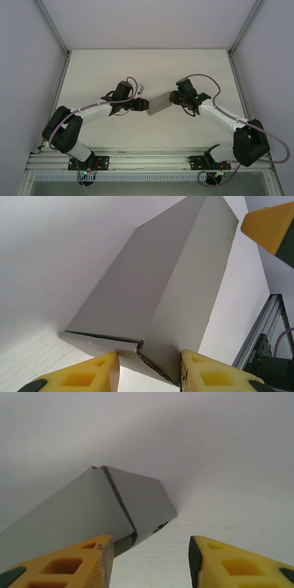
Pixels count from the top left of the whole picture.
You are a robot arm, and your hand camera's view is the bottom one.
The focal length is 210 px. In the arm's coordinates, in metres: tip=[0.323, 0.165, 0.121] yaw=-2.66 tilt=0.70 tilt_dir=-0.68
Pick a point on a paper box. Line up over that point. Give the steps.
Paper box: pixel (84, 506)
Going straight down, the gripper lands at: (188, 526)
Gap right in the picture ≈ -0.038 m
Gap up in the picture ≈ 0.019 m
Picture right, in the arm's axes = (cos(yaw), sin(yaw)) = (cos(-2.66), sin(-2.66)) = (-0.886, -0.463)
Picture up, in the arm's axes = (-sin(yaw), cos(yaw)) = (0.463, -0.886)
Move = gap right × picture right + gap up × picture up = -0.038 × (-0.886, -0.463) + 0.019 × (0.463, -0.886) = (0.042, 0.001) m
Target = tip + move = (0.323, 0.165) + (0.042, 0.001) = (0.365, 0.166) m
Length of the move = √(0.042² + 0.001²) = 0.042 m
Lined up before moving (within 0.02 m)? 0.042 ≥ 0.02, so no
